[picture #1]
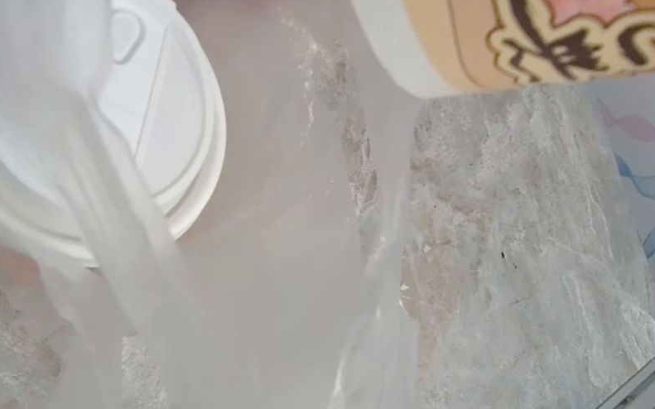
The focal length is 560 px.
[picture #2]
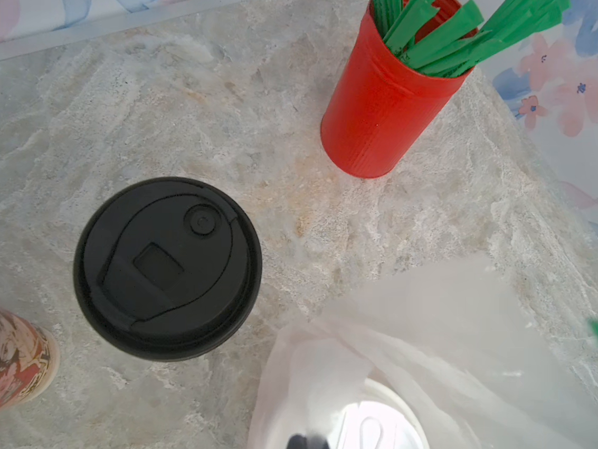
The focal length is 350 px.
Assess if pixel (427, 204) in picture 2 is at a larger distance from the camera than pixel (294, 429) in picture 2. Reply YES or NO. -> YES
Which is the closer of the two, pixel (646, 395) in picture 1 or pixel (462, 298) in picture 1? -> pixel (462, 298) in picture 1
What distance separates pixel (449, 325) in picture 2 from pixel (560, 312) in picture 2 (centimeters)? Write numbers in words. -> seventeen centimetres
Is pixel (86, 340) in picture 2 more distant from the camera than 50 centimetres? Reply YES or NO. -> NO
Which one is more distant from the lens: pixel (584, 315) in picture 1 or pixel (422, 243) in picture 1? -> pixel (584, 315) in picture 1
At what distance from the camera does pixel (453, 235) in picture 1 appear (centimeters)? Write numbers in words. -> forty-nine centimetres
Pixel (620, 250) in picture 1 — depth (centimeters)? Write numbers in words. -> sixty-four centimetres
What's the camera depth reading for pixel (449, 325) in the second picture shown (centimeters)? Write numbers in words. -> thirty-seven centimetres
